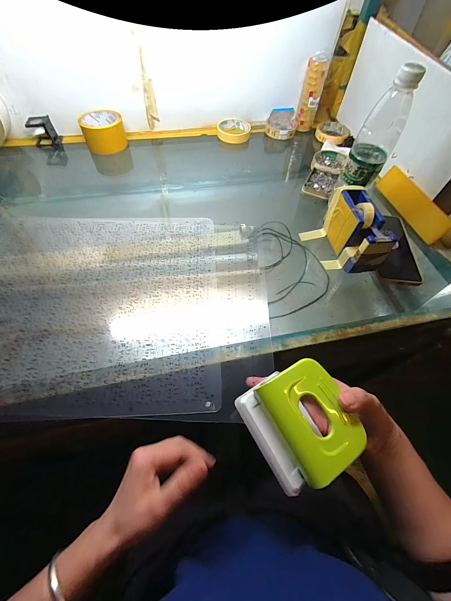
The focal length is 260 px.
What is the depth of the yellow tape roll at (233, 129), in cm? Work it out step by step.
Endpoints: (216, 130), (251, 130)
True span ~ 9.1 cm
Span in pixels = 251 - 216 = 35 px
Depth = focal length * true span / span in pixels = 260 * 9.1 / 35 = 67.6 cm
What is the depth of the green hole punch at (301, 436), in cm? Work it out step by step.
Endpoints: (272, 373), (334, 480)
True span ~ 11.9 cm
Span in pixels = sqrt((334 - 272)**2 + (480 - 373)**2) = 124 px
Depth = focal length * true span / span in pixels = 260 * 11.9 / 124 = 25.0 cm
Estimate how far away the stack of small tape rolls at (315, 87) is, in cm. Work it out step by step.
Endpoints: (321, 52), (301, 132)
True span ~ 21.0 cm
Span in pixels = sqrt((321 - 301)**2 + (132 - 52)**2) = 82 px
Depth = focal length * true span / span in pixels = 260 * 21.0 / 82 = 66.6 cm
